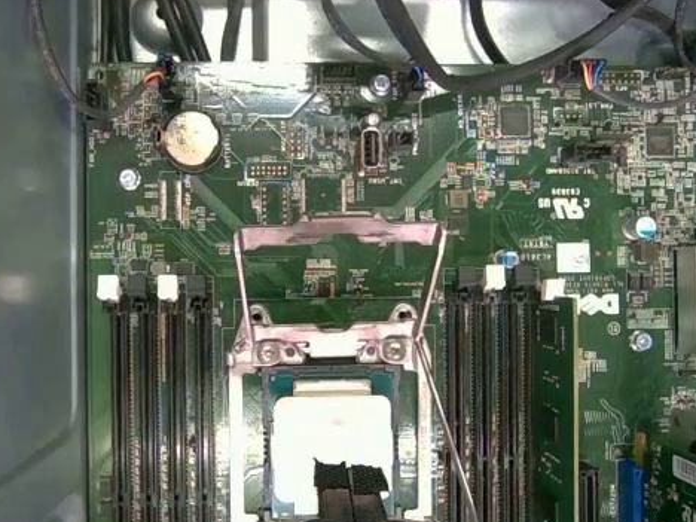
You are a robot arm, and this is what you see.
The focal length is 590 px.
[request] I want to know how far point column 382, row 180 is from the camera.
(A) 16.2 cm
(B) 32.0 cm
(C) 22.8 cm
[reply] C
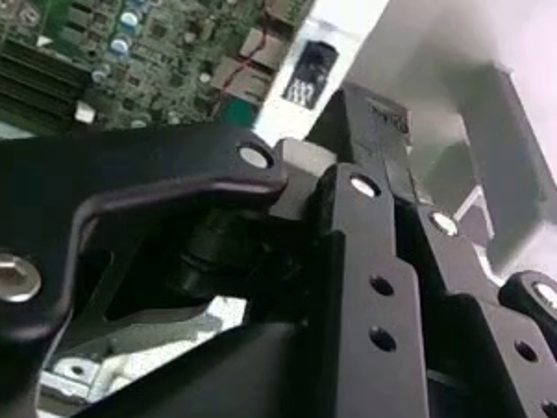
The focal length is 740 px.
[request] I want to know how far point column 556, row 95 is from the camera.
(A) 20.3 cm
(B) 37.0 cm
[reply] B
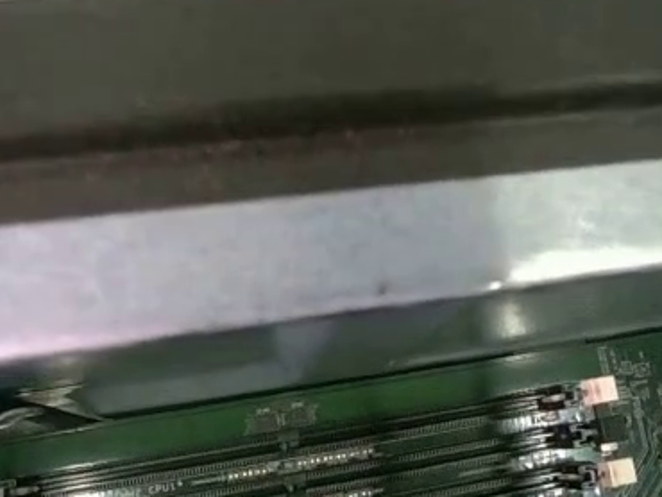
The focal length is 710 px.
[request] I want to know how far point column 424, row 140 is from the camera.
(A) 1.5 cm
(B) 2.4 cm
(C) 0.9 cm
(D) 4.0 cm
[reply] D
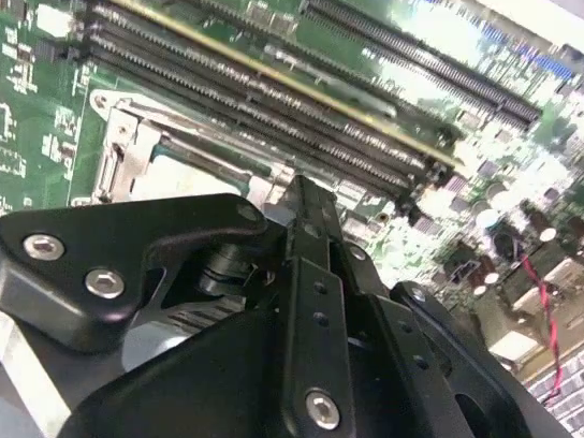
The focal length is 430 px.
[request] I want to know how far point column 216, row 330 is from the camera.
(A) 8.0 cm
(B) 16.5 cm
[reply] A
